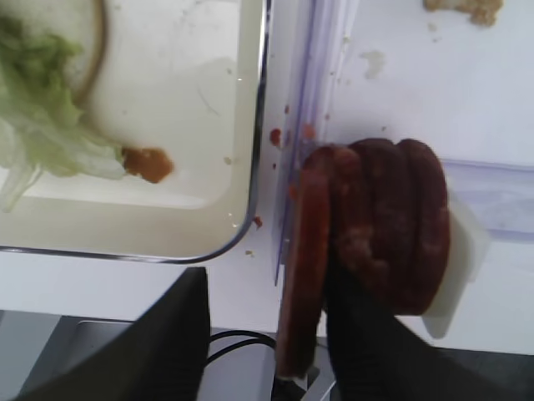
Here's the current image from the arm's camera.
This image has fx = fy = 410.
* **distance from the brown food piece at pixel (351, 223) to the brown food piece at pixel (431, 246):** 24 mm
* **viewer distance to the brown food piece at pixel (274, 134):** 161 mm
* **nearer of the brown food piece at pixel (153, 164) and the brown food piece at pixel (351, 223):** the brown food piece at pixel (351, 223)
